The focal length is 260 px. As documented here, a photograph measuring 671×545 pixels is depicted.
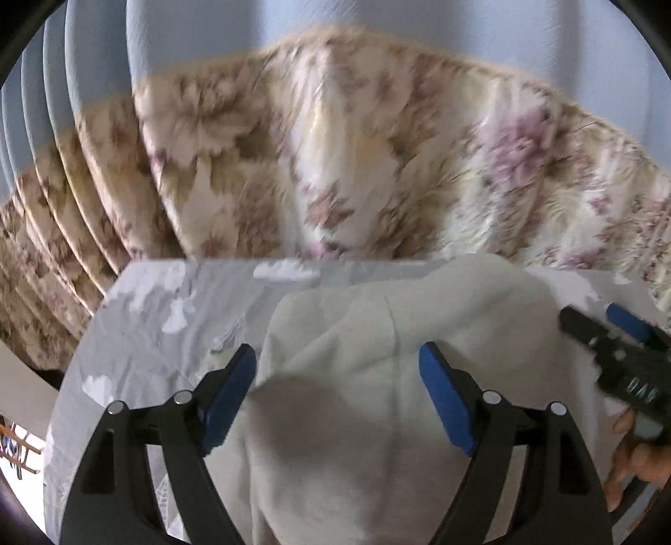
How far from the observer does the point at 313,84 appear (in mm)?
180

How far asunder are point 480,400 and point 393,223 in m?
0.310

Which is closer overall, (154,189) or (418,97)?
(418,97)

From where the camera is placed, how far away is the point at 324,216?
0.921 feet

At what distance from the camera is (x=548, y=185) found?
33.0 centimetres

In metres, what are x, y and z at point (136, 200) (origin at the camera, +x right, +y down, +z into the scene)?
(-0.299, -0.113, 0.291)

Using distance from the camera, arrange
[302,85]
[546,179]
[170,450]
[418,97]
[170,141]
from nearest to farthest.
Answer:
[170,450] < [302,85] < [170,141] < [418,97] < [546,179]

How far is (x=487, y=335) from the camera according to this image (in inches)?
4.45

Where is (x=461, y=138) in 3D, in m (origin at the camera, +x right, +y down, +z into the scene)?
(0.176, -0.191, 0.293)

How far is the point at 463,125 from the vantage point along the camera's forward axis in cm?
27.8

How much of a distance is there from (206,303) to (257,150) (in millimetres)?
219

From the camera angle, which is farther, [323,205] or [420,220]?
[420,220]

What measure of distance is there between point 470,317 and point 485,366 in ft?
0.087

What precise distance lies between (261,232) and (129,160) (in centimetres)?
25.5

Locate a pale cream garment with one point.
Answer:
(378, 336)

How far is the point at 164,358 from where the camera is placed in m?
0.212

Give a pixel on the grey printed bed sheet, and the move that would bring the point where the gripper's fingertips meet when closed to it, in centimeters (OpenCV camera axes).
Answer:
[159,319], offset (-20.5, 1.6, 11.7)

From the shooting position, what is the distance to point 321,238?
0.997ft

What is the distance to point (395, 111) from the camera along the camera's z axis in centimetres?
23.0
